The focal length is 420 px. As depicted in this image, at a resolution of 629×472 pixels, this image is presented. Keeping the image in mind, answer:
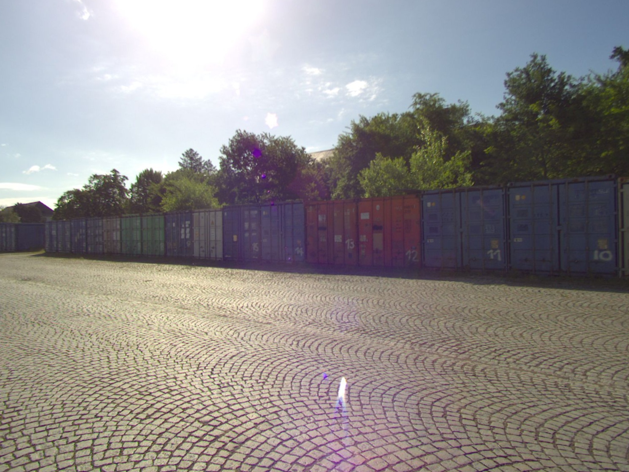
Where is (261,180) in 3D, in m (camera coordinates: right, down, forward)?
(-6.01, -6.04, 46.68)

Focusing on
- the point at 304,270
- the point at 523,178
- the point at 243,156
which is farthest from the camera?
the point at 243,156

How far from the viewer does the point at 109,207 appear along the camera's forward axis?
74370 millimetres

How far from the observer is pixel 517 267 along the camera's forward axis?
12.7 m

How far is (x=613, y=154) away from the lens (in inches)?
1193

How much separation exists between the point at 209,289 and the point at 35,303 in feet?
13.9

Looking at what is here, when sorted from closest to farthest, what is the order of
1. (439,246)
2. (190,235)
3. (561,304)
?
(561,304) < (439,246) < (190,235)

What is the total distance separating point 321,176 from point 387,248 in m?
56.2

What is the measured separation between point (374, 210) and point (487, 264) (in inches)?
162

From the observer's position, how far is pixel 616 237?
11405 millimetres

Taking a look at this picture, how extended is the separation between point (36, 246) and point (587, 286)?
43.9 m

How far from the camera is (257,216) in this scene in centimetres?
1879

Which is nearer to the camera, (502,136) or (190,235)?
(190,235)

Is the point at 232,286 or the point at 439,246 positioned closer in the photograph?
the point at 232,286

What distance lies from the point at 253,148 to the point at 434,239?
35.6 meters

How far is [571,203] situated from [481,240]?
2452mm

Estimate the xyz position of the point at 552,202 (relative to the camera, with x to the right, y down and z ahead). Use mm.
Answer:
(6507, -905, 12163)

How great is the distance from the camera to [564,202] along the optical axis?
473 inches

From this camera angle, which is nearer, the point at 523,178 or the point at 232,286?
the point at 232,286

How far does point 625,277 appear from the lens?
1131cm

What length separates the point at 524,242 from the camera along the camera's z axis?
1262cm

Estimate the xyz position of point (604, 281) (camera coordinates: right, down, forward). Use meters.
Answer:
(7.37, 1.12, 11.48)

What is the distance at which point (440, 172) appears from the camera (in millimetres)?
20818
